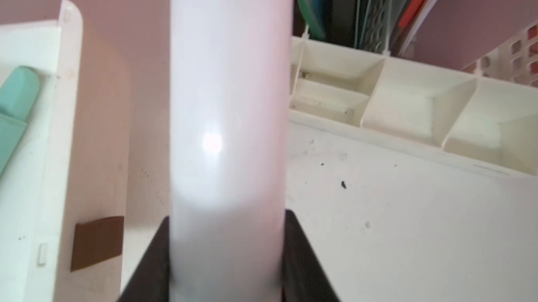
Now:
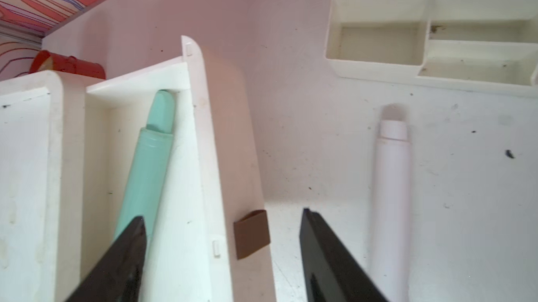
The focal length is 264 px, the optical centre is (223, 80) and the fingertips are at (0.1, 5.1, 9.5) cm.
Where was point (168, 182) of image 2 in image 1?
[1, 183]
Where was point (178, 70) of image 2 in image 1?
[50, 40]
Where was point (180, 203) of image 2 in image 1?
[12, 211]
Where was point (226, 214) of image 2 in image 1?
[67, 211]
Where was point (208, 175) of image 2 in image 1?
[56, 161]
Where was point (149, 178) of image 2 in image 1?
out of view
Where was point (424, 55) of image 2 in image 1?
[293, 90]
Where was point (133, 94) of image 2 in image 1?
out of view
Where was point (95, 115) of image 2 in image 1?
out of view
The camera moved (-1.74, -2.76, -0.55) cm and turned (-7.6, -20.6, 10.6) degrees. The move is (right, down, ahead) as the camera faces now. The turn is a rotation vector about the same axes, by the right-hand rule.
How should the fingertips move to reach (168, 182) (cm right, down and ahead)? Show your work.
Same point in image 1: (1, 183)
Lens distortion: small
Without the rotation = (1, 183) rotated by (7.6, 20.6, -10.6) degrees = (149, 153)
Disparity in y = 153 - 182 = -29 px
Pixels from centre = 153 - 80 = 73 px
Depth = (focal length · move down - pixels from centre · move ahead) / disparity = (264 · (-2.76) - 73 · (-0.55)) / (-29) = (-728.64 - (-40.15)) / (-29) = -688.49 / (-29) = 23.7 cm
Right of the camera ≈ -5.0 cm
Down from the camera ≈ 8.6 cm
Offset = (right, down, depth) - fingertips = (-5.0, 8.6, 23.7) - (0.1, 5.1, 9.5) = (-5.1, 3.5, 14.2) cm
Is that point where the fingertips would close? no
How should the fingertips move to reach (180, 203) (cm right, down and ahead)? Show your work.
Same point in image 1: (12, 211)
Lens distortion: small
Without the rotation = (12, 211) rotated by (7.6, 20.6, -10.6) degrees = (161, 173)
Disparity in y = 173 - 203 = -30 px
Pixels from centre = 173 - 80 = 93 px
Depth = (focal length · move down - pixels from centre · move ahead) / disparity = (264 · (-2.76) - 93 · (-0.55)) / (-30) = (-728.64 - (-51.15)) / (-30) = -677.49 / (-30) = 22.6 cm
Right of the camera ≈ -3.6 cm
Down from the camera ≈ 9.9 cm
Offset = (right, down, depth) - fingertips = (-3.6, 9.9, 22.6) - (0.1, 5.1, 9.5) = (-3.7, 4.8, 13.1) cm
Is that point where the fingertips would close? no
